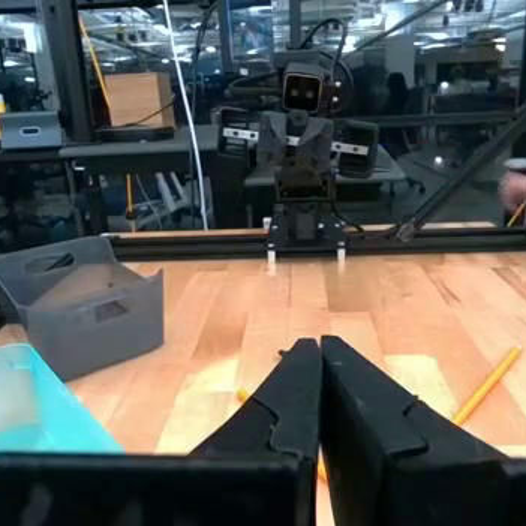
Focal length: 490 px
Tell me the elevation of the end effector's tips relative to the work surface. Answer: 7.5 in.
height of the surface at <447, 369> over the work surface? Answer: 0.0 in.
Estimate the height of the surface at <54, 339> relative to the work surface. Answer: 2.0 in.
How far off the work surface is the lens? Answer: 9.8 in.
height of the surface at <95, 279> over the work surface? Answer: 1.3 in.
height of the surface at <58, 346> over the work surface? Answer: 1.7 in.
